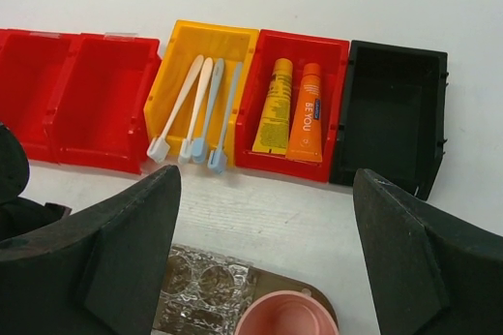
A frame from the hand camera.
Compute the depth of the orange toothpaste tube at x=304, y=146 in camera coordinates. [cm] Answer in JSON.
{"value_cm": 47.9}
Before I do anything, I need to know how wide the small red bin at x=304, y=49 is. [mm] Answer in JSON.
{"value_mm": 119}
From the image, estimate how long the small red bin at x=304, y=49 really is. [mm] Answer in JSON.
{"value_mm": 181}
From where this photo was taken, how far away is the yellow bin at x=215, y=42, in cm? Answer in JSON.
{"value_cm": 54.6}
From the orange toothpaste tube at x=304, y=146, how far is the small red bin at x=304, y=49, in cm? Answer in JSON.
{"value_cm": 13.6}
